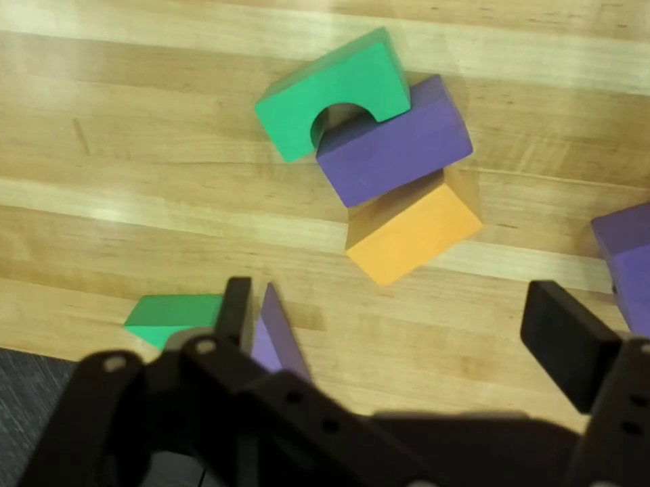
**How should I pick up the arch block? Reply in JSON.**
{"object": "arch block", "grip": "pinch two opposite flat faces", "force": "gentle", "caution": "avoid bumping the block beside it"}

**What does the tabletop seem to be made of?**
Light-coloured wood

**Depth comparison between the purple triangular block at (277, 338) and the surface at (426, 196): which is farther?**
The purple triangular block at (277, 338), I'd say.

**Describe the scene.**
Green, purple and orange toy blocks lie on a light wooden surface, with three of them close together near the top middle. Other blocks sit at the lower left and the right edge. Black gripper parts fill much of the bottom of the view.

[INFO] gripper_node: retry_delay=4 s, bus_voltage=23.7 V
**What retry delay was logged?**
4 s

